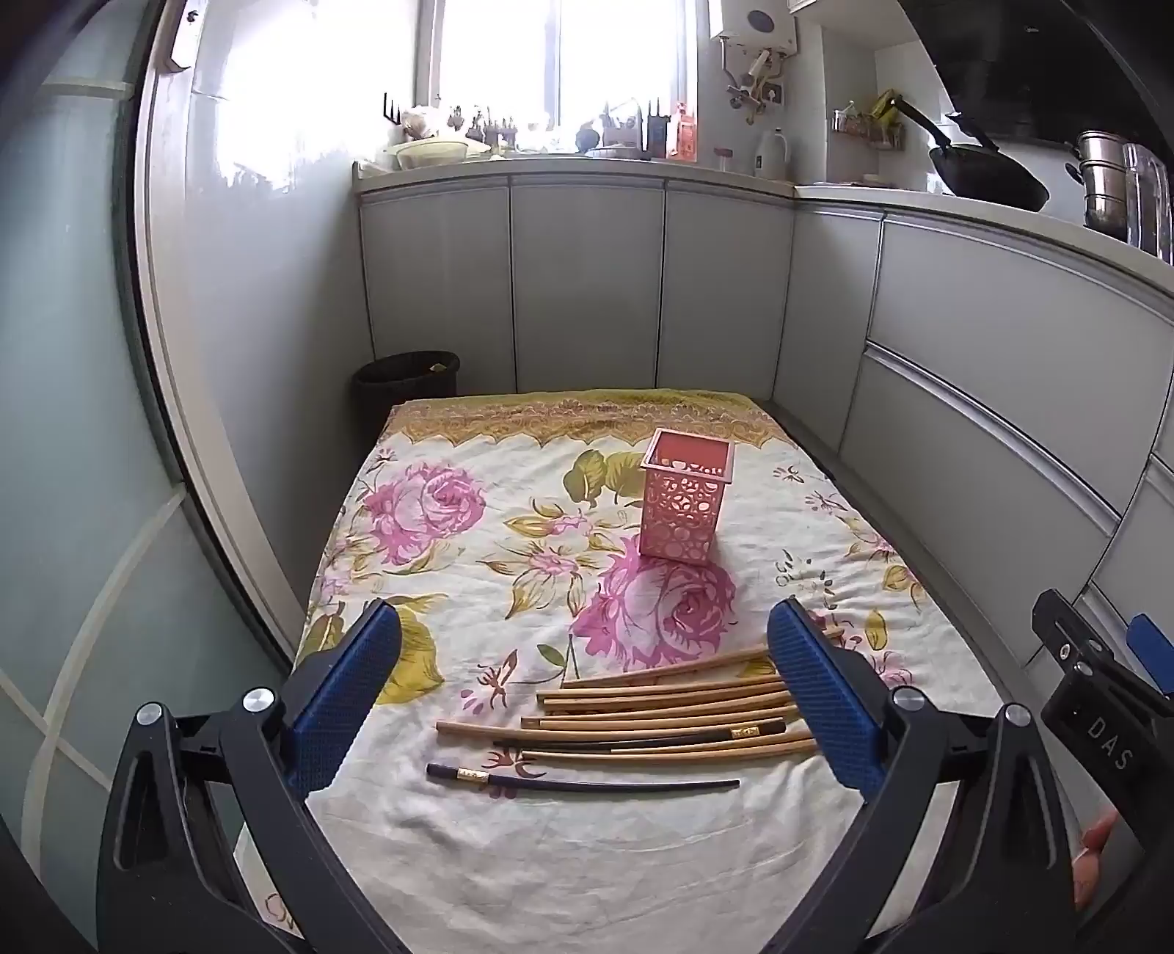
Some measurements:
The pink holder at [686, 495] is approximately three inches in width.
End to end, the pink holder at [686, 495] spans about five inches.
The nearer to the camera, of the worktop at [587, 865] and the chopsticks at [660, 716], is the worktop.
The depth of the pink holder at [686, 495] is fifteen inches.
